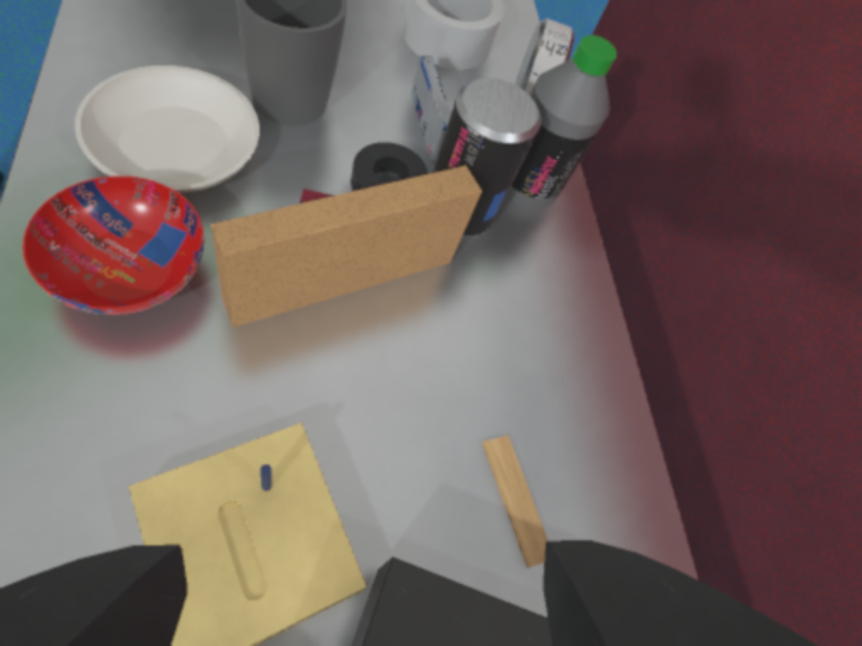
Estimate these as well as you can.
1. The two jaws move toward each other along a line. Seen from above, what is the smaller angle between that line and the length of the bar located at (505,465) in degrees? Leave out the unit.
73
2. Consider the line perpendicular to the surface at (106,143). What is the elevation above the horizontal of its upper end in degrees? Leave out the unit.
57
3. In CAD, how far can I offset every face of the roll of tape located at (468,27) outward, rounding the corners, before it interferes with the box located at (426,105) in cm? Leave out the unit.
5.2
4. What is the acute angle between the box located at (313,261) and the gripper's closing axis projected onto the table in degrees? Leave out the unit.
26
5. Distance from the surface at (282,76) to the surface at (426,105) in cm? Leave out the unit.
13.8
